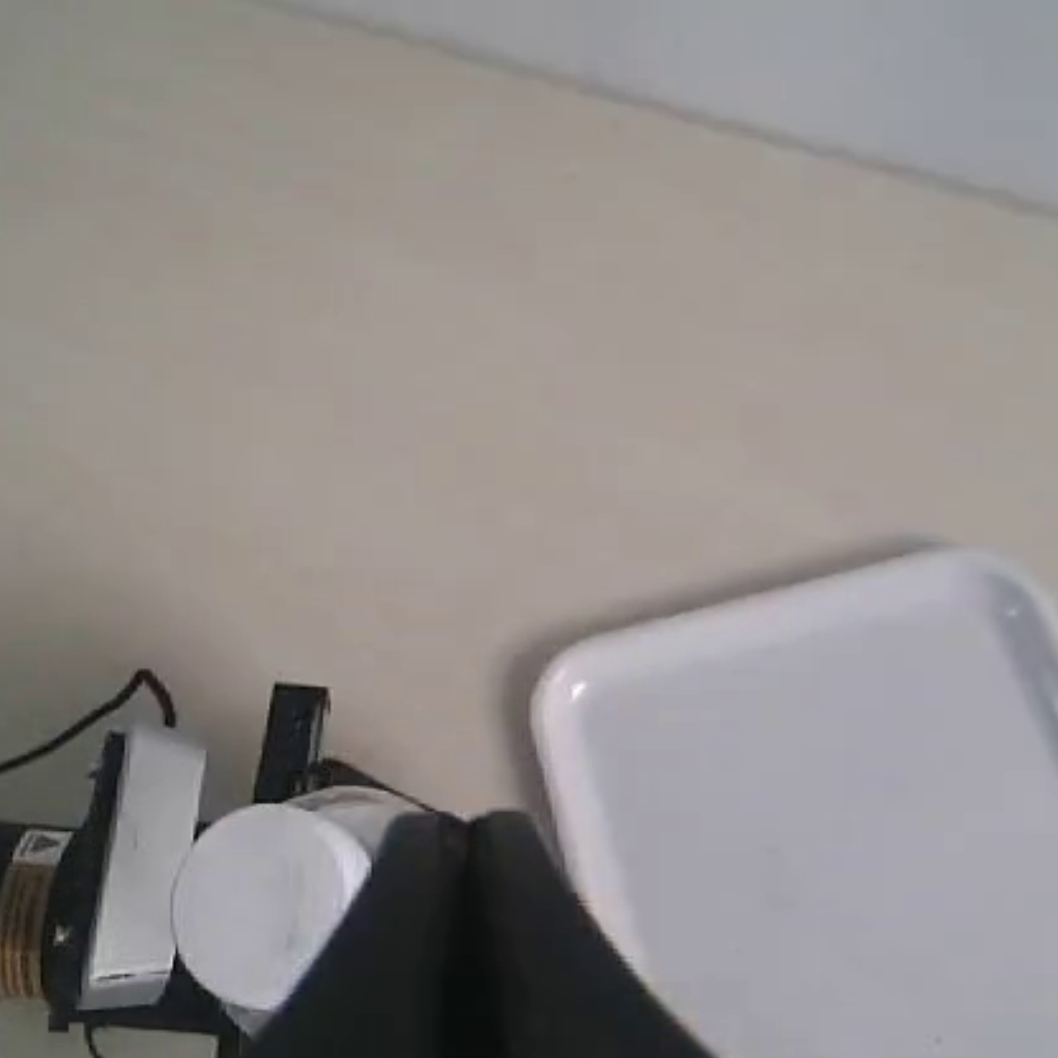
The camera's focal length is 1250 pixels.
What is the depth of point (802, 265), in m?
0.548
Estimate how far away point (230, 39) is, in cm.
64.9
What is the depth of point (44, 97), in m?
0.658
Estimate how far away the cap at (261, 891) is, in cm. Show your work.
Physical size ≈ 4.3 cm
Endpoints: (201, 982), (315, 811)
Size in the image = √((315 − 201)² + (982 − 811)²) = 206 px
Depth = focal length × physical size / size in the image = 1250 × 4.3 / 206 = 26.1 cm
